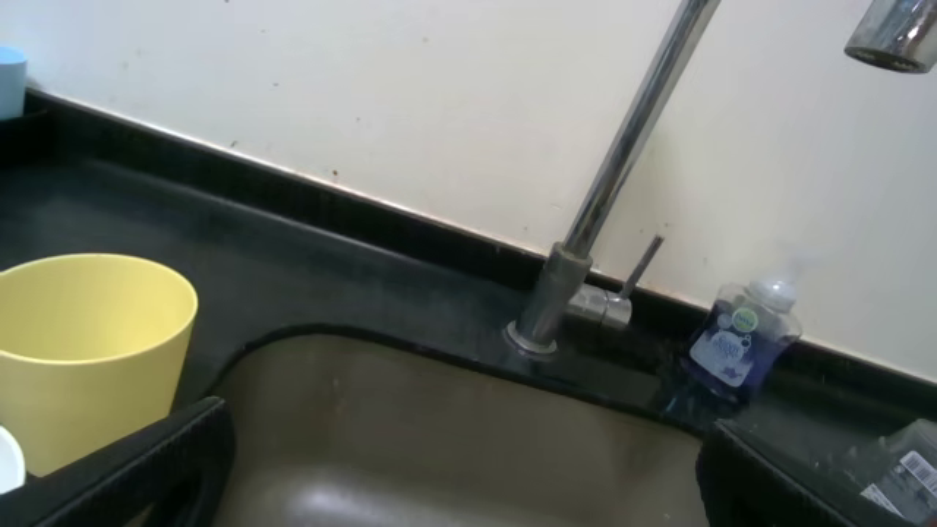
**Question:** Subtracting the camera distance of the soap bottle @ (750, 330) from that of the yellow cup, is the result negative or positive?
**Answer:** negative

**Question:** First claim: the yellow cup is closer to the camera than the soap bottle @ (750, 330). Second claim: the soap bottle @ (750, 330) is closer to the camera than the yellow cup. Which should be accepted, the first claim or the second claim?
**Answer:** the first claim

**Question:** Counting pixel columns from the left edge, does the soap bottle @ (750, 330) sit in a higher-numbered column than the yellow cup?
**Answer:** yes

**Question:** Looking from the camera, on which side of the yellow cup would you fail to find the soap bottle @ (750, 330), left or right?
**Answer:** left

